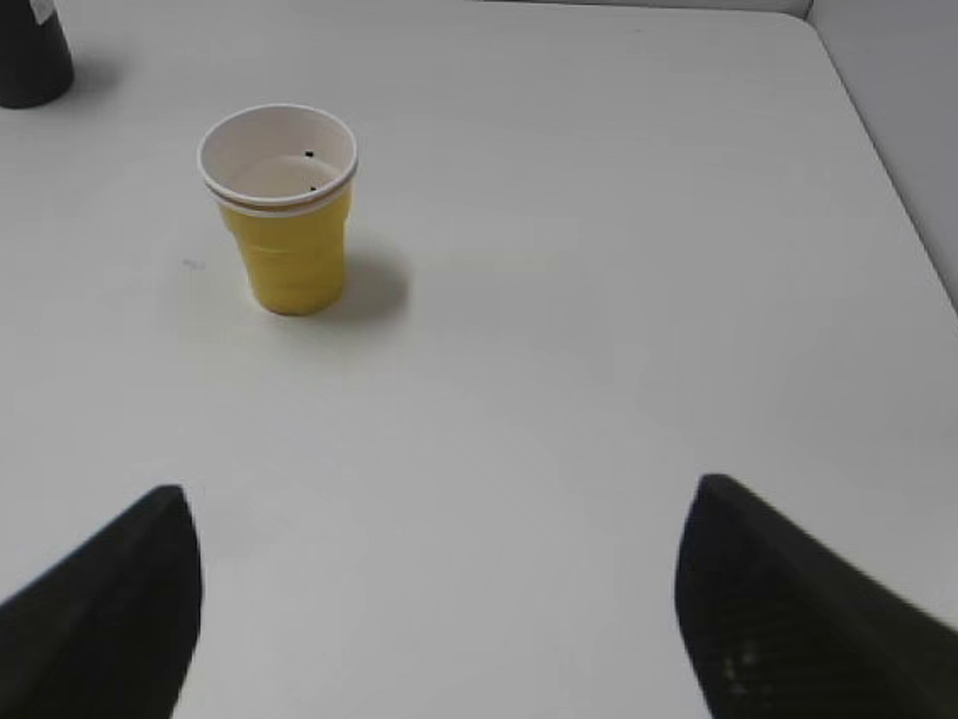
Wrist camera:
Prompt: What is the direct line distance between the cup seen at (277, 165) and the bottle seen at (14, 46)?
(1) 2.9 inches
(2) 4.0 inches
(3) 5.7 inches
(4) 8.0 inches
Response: 4

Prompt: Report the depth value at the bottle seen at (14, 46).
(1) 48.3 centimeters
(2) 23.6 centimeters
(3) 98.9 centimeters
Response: 1

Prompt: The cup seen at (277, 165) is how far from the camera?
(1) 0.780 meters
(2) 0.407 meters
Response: 2

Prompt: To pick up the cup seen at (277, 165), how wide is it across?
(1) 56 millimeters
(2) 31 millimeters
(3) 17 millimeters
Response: 1

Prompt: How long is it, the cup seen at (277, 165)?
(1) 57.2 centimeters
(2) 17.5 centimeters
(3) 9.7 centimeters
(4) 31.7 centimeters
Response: 3

